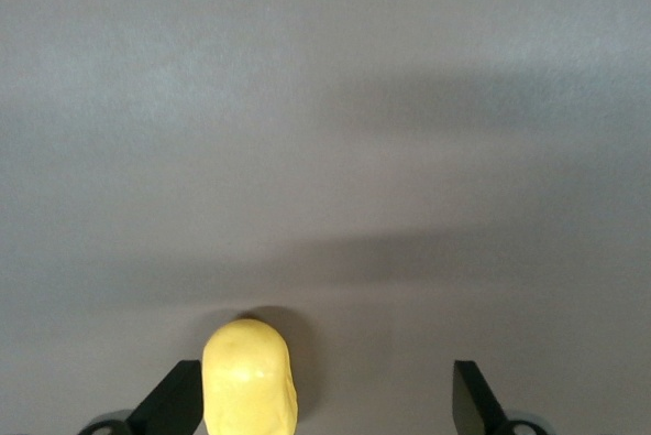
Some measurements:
the potato near x=251, y=388 lateral position vs fingertips ... Left 0.049 meters.
